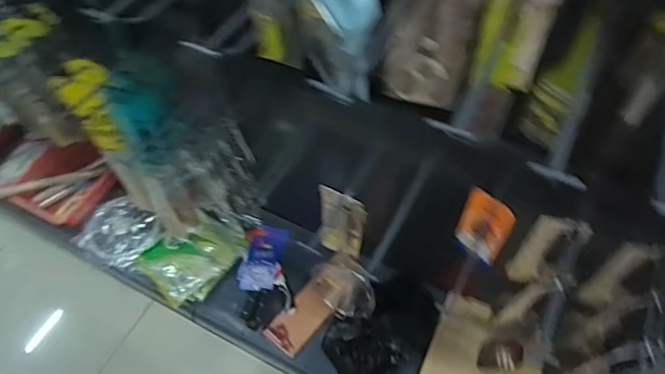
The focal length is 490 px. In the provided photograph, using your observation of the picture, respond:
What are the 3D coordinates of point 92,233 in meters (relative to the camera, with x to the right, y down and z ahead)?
(-0.780, 0.150, 1.586)

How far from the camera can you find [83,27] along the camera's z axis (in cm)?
103.9

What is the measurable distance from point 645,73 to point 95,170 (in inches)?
61.94

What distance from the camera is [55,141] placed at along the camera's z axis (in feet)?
4.182

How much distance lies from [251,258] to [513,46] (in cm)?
105.9

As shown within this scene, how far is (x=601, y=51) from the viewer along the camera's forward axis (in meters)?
0.618

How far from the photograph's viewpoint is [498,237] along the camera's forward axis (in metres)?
0.842

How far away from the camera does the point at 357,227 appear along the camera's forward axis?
879 millimetres

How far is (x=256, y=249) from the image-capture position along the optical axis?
1.503 metres

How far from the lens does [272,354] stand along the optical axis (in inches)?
54.89

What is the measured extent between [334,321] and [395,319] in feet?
0.560

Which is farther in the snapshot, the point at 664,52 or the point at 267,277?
the point at 267,277

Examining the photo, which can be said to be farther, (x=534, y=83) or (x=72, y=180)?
(x=72, y=180)

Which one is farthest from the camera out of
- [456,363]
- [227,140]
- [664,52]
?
[456,363]

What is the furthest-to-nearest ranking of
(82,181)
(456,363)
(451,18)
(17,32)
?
(82,181)
(456,363)
(17,32)
(451,18)

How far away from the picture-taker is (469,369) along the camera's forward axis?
130.7 centimetres

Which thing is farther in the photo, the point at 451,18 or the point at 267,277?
the point at 267,277

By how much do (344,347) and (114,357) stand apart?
0.766 metres

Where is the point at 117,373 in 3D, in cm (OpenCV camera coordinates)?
(-68.3, 59.2, 155.0)

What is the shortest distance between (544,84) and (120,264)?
1323mm

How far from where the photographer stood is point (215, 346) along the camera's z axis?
167.3 centimetres

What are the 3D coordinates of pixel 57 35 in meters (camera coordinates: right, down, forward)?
(-0.582, -0.320, 1.032)
